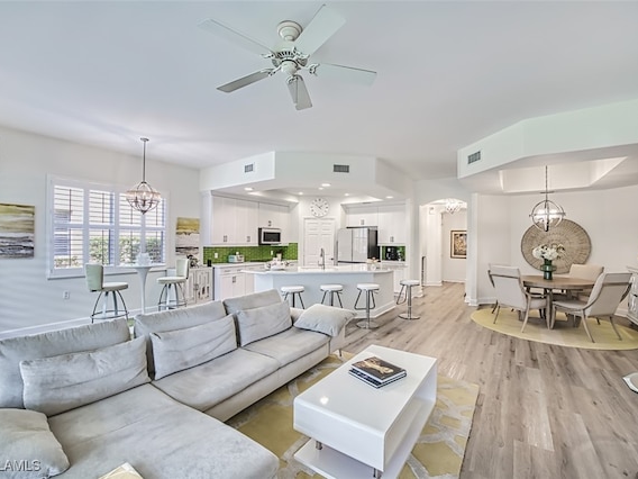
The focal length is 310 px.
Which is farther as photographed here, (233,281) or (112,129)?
(233,281)

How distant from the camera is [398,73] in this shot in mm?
2788

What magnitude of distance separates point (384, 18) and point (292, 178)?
135 inches

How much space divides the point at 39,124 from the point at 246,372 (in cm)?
446

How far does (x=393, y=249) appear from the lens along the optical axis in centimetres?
831

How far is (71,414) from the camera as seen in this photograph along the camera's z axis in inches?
70.0

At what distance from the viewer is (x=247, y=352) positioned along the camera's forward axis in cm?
282

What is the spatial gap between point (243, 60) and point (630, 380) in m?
3.62

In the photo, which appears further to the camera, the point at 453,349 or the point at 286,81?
the point at 453,349

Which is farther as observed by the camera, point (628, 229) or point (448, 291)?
point (448, 291)

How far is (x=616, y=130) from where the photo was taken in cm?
330

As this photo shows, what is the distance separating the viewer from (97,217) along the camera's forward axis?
17.6ft

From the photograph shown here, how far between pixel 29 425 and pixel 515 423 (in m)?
3.12

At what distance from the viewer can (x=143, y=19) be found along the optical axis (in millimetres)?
2148

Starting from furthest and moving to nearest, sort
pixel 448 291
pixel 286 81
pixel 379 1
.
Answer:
1. pixel 448 291
2. pixel 286 81
3. pixel 379 1

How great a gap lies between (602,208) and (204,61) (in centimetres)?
744

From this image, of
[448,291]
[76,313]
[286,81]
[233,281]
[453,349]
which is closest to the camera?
[286,81]

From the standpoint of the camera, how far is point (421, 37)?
2.29 meters

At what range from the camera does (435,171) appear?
6.60 m

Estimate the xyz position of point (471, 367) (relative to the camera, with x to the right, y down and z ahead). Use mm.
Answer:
(1728, 1449, 3533)

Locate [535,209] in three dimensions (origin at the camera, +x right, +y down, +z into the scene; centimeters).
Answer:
(456, -63, 655)

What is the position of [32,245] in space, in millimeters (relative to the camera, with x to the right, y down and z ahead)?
(-4205, 91, 4623)

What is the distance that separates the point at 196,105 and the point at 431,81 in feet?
8.22
